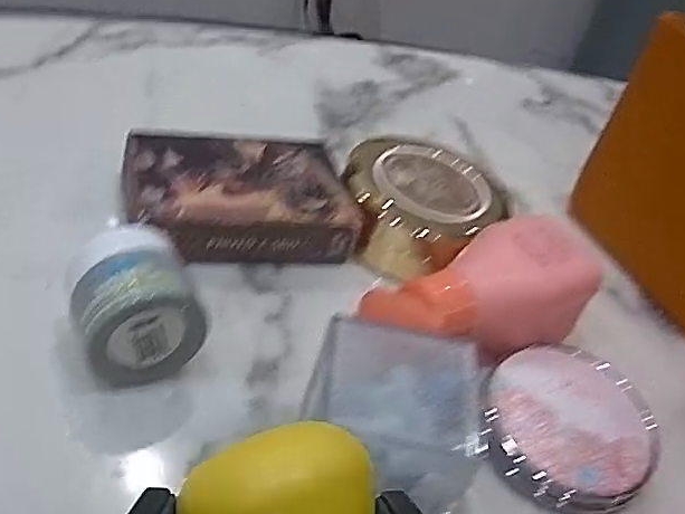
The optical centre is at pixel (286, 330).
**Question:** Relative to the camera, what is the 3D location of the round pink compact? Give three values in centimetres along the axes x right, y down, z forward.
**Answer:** 10.0, 4.6, 27.6

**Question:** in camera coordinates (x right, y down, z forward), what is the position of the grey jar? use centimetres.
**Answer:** -4.4, 0.1, 24.8

